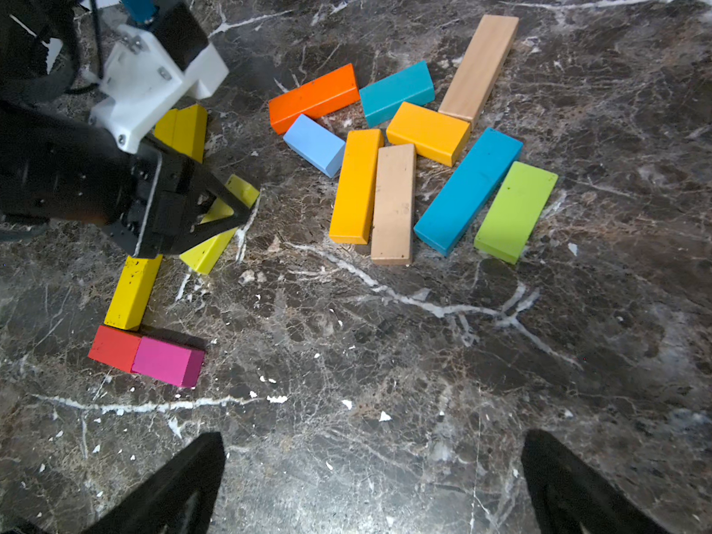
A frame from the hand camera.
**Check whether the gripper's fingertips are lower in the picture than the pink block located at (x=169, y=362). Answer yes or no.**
Yes.

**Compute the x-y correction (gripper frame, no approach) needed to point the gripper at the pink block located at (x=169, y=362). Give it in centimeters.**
The alignment correction needed for the pink block located at (x=169, y=362) in the end effector's frame is 17.0 cm to the left and 8.8 cm down.

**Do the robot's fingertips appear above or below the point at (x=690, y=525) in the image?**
The robot's fingertips appear above the point at (x=690, y=525) in the image.

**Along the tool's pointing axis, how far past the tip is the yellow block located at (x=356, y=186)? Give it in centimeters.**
It's 18.4 cm.

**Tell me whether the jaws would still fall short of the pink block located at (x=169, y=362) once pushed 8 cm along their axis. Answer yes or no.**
yes

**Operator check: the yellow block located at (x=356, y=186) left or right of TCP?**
Going by the photo, left.

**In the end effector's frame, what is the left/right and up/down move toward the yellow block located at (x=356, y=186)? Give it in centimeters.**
It's 1.2 cm to the left and 3.9 cm up in the gripper's frame.

